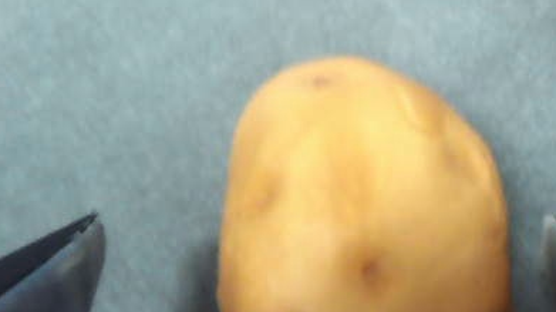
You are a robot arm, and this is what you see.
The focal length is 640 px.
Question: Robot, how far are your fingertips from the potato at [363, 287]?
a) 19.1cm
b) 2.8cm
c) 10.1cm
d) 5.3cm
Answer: b

